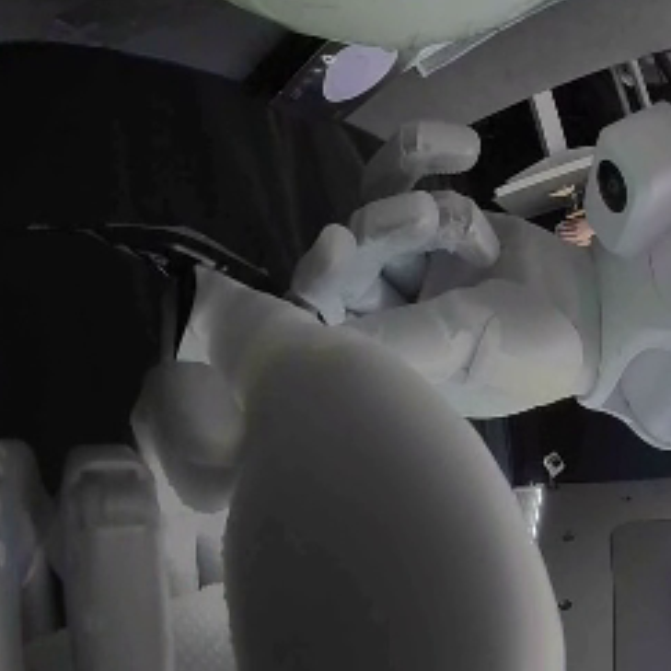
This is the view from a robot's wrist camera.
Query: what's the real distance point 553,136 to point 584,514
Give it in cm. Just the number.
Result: 199
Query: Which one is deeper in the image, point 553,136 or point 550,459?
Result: point 550,459
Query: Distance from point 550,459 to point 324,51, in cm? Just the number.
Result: 307
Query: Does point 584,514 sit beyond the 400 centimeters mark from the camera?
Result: no
